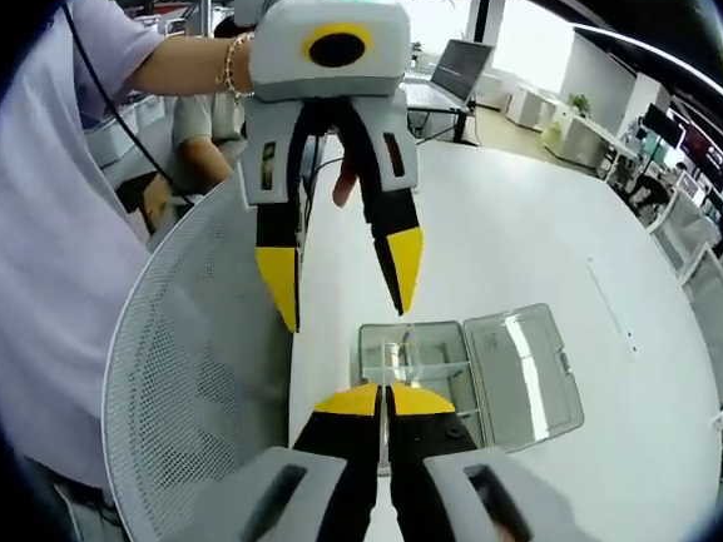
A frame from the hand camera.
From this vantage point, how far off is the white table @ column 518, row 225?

48.5cm.

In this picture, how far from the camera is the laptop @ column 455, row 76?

69.9cm.

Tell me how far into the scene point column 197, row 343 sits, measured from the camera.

22.1cm.

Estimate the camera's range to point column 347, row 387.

28.1cm.

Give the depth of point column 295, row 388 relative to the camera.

27.5cm.

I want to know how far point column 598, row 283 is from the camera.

39.2cm.

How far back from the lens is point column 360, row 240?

43.0cm.

